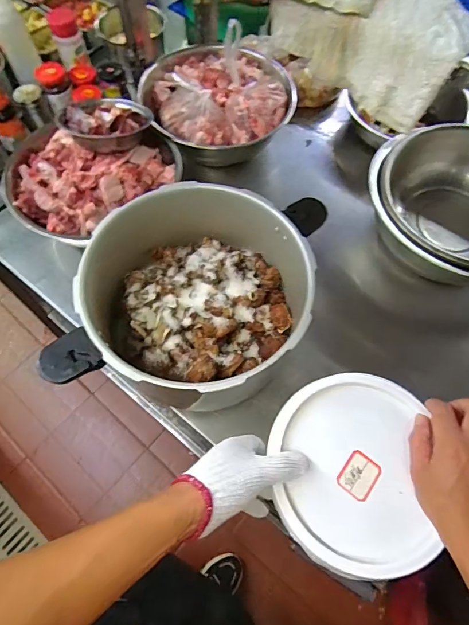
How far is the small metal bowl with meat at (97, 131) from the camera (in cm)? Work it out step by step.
Opposite edges: (55, 120), (153, 120)
Actual size ≈ 19.6 cm
Apparent size = 153 - 55 = 98 px
Focal length ≈ 390 px
Distance = focal length × actual size / apparent size = 390 × 19.6 / 98 = 78.0 cm
